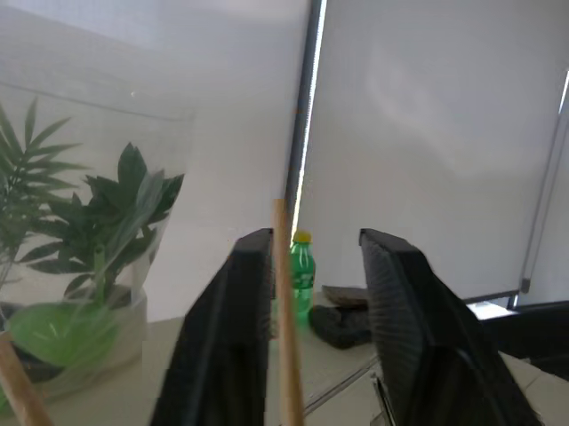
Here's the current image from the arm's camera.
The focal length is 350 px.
- What distance separates the spot at (94, 230) from the camera? In cm, please.
- approx. 34.6 cm
- Pick the nearer of the spot at (261, 150) and the spot at (129, 212).
- the spot at (129, 212)
- What distance separates the spot at (45, 377) from the camera? In cm, please.
- approx. 33.8 cm
